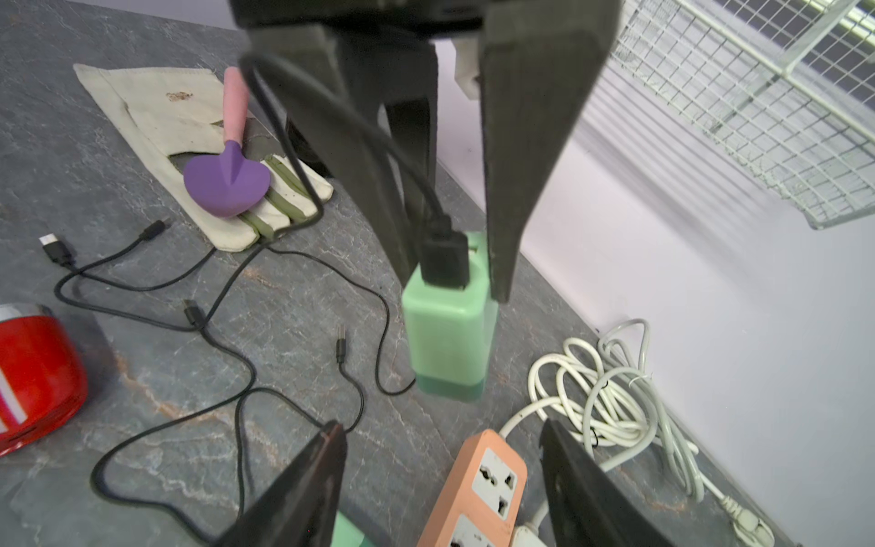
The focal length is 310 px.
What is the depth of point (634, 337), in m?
0.466
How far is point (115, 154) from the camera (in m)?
0.281
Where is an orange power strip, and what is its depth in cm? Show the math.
Position in the image: (472, 519)
Endpoints: (445, 484), (515, 516)
Size in pixels = √((515 - 445)² + (516 - 484)²) = 77 px
Actual size ≈ 5.7 cm
Distance from the camera = focal length · actual size / size in pixels = 310 · 5.7 / 77 = 22.9 cm
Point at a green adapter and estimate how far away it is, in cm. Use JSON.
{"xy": [451, 317], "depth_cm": 8.6}
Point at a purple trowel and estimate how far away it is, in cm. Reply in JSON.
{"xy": [226, 181], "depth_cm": 30.3}
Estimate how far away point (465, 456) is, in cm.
25.2
